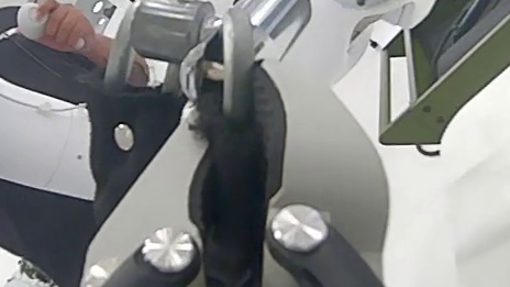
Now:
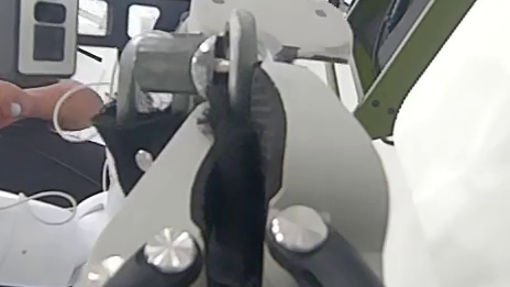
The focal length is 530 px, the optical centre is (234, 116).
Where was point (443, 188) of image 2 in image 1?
[485, 204]
